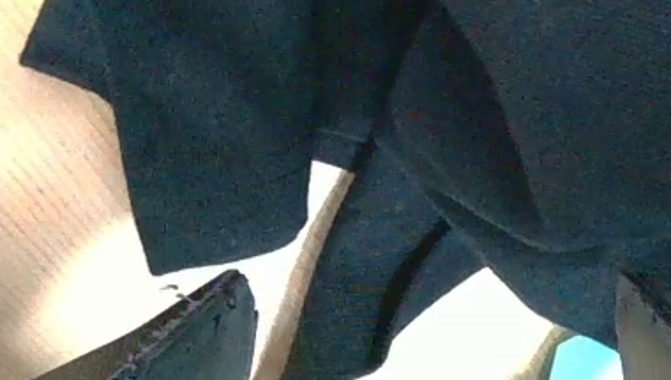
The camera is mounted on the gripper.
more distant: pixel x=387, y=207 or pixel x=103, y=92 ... pixel x=387, y=207
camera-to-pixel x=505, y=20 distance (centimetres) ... 10.7
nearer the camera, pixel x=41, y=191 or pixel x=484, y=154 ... pixel x=484, y=154
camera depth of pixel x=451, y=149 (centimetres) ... 14.2
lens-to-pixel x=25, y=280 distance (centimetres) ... 17.5
